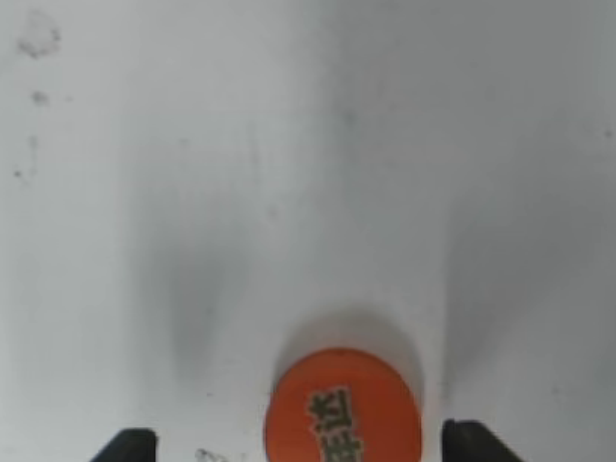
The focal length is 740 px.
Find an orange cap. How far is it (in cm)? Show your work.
Position in the image: (341, 432)
Opposite edges: (264, 432), (420, 432)
Size in pixels = 420 - 264 = 156 px
Physical size ≈ 2.7 cm
Distance from the camera = focal length * physical size / size in pixels = 740 * 2.7 / 156 = 12.8 cm
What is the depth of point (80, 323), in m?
0.14
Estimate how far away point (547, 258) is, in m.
0.13
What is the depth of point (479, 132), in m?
0.13
